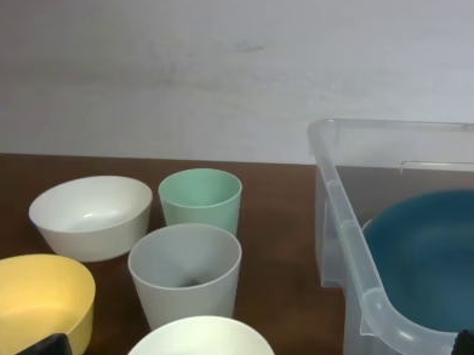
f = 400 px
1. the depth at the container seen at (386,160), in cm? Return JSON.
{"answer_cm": 39.4}
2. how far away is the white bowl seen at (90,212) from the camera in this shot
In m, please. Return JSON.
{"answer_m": 0.451}
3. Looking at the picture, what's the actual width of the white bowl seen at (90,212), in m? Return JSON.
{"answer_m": 0.112}
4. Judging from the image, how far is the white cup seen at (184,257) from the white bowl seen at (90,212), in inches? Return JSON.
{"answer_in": 7.9}
